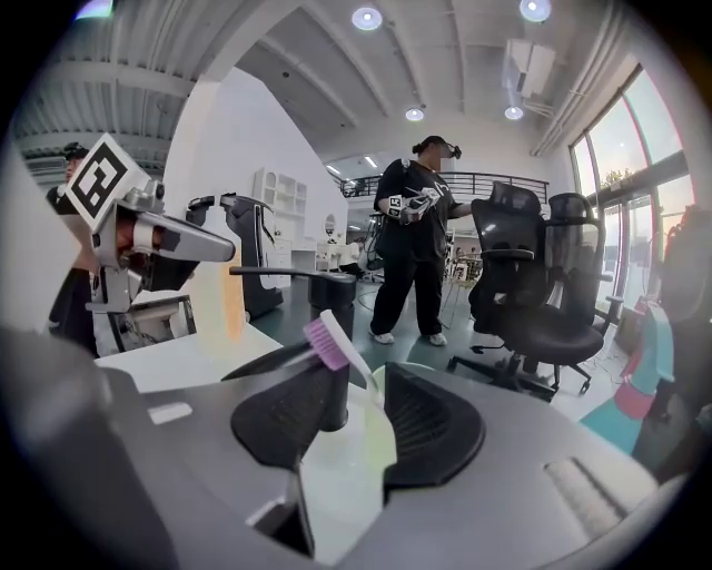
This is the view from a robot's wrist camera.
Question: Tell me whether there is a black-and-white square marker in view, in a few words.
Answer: Yes, there is.

Question: Is the spot seen at (325, 292) at a shallower depth than the toothbrush seen at (334, 343)? True or false?
Answer: false

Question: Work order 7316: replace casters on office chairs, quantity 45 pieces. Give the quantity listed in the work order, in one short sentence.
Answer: The work order lists a quantity of 45 pieces.

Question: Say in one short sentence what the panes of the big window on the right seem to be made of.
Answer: They seem to be made of glass.

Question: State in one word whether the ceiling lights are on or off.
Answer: On

Question: Could you estimate how far the surface at (385, 203) is from the camera?
Answer: 0.90 meters

Question: What is the direct line distance between the spot seen at (325, 292) and the toothbrush seen at (334, 343)?
Answer: 0.06 meters

